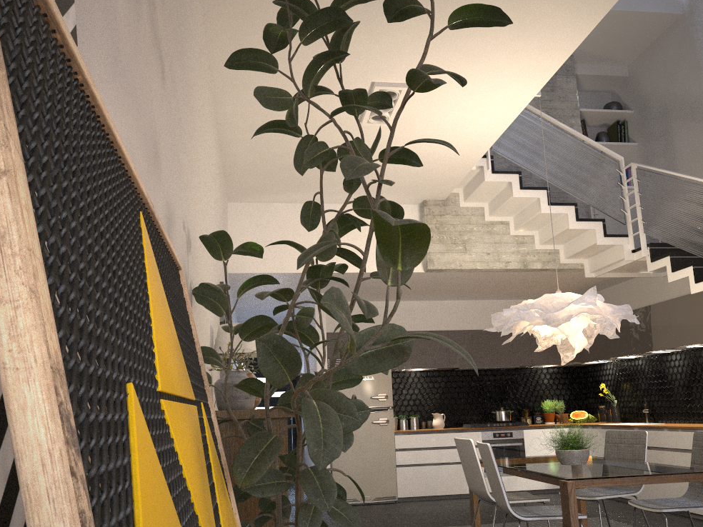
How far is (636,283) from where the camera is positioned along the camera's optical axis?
813 centimetres

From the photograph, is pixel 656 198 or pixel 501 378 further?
pixel 501 378

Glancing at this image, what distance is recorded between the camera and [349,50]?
14.3 ft

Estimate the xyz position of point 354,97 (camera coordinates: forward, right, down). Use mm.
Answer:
(2399, 12, -617)

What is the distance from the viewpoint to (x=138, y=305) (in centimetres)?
88

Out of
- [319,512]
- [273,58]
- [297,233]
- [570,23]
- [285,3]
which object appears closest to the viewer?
[319,512]

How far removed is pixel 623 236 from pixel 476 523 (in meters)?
3.42

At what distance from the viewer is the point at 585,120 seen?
8.45 m

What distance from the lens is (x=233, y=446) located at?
2.58 m

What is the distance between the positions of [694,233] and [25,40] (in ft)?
20.1

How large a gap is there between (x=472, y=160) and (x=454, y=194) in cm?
118

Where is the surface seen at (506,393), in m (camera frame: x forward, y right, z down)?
(9.09, 2.24, 1.89)

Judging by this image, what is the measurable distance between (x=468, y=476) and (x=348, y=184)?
3521mm

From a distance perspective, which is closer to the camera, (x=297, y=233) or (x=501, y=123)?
(x=501, y=123)

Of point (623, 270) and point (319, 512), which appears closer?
point (319, 512)

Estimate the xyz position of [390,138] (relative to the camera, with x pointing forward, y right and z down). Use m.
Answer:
(1.91, 0.12, -0.37)

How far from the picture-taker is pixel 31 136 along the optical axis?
0.53 m

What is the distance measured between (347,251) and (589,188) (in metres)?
5.11

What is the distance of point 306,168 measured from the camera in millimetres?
2188

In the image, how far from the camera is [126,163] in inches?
42.9

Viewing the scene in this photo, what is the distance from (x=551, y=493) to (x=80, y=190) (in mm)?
8733

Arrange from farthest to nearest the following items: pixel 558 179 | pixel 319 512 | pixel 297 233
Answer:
pixel 297 233 > pixel 558 179 > pixel 319 512

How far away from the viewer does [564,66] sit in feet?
26.6
